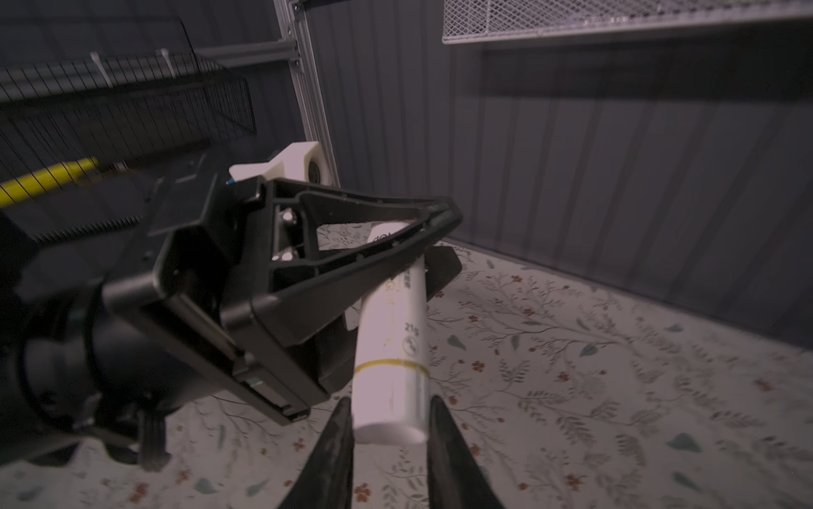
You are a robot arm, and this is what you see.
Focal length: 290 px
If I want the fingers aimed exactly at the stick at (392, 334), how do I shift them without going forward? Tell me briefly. About 0.001 meters to the right and 0.024 meters up.
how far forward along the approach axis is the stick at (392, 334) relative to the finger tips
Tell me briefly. The stick at (392, 334): 0.007 meters.
